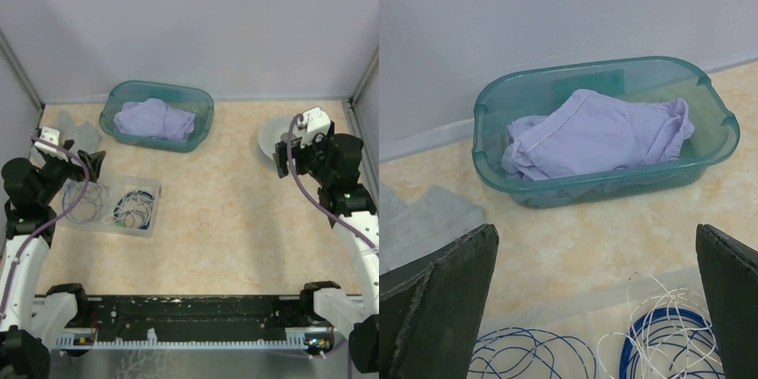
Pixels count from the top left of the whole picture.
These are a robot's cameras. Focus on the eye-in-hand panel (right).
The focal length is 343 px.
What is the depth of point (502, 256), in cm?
44.5
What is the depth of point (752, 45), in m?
0.73
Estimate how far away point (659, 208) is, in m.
0.49
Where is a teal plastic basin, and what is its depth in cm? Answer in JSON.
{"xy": [721, 142], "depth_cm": 47.6}
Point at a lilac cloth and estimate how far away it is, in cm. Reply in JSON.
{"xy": [595, 134], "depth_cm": 46.1}
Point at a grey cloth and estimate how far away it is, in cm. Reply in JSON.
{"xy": [389, 221], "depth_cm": 46.1}
